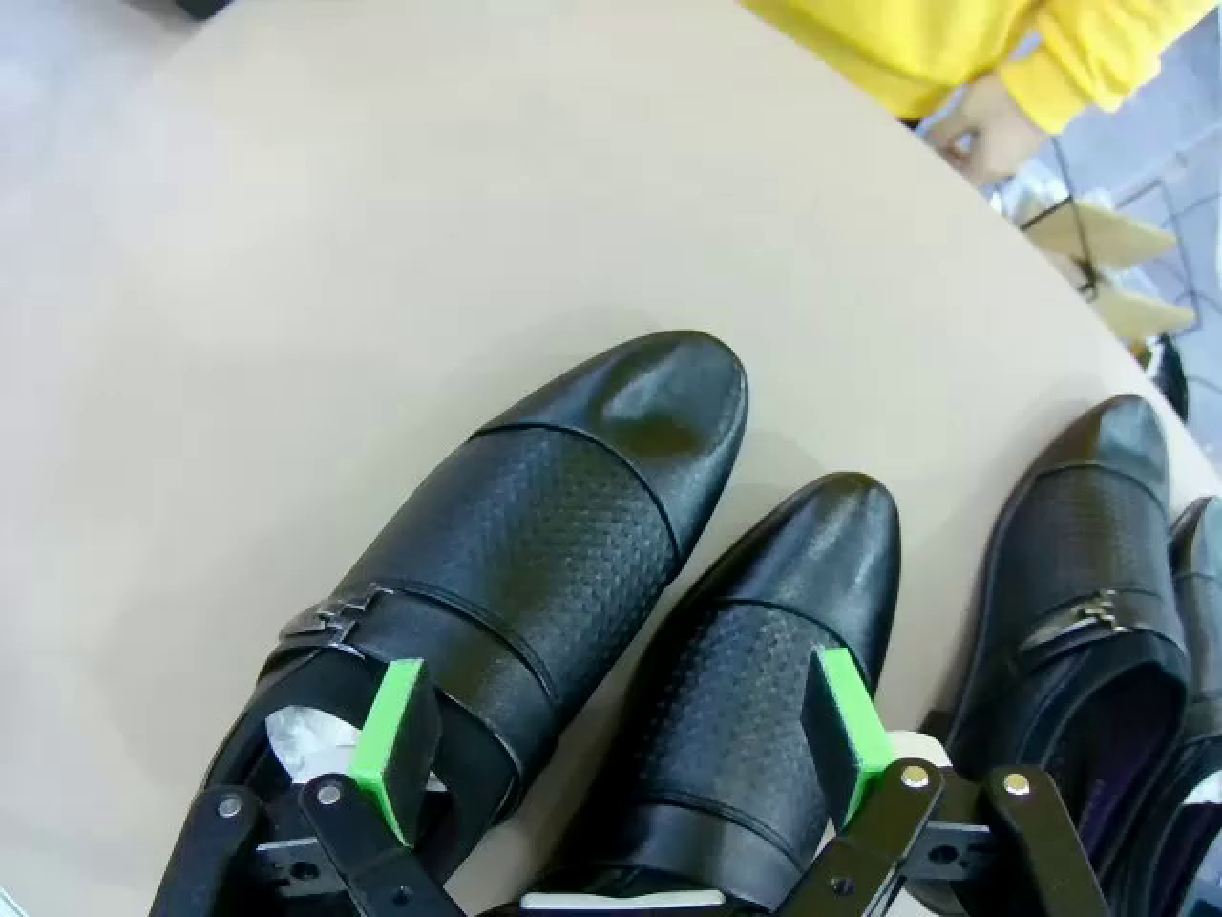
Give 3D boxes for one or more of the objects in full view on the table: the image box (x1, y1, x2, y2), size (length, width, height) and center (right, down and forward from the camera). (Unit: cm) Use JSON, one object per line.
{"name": "black leather shoe", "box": [206, 332, 747, 879], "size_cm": [19.2, 7.7, 10.5], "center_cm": [-2.1, 2.6, 20.6]}

